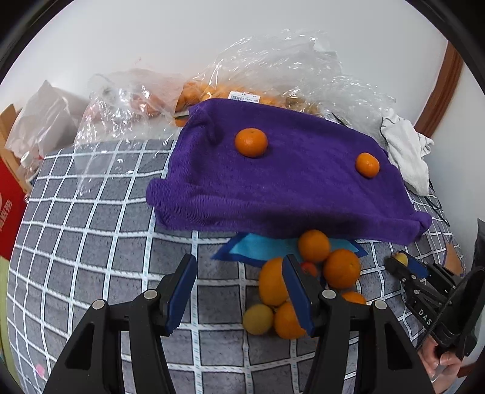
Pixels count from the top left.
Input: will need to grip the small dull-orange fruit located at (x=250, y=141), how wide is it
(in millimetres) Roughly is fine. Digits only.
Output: 42
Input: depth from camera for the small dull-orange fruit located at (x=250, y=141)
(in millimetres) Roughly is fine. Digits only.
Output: 215
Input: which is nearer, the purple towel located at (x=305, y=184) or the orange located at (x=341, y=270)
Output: orange
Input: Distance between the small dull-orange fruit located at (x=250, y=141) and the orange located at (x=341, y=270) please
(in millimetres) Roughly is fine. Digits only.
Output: 173
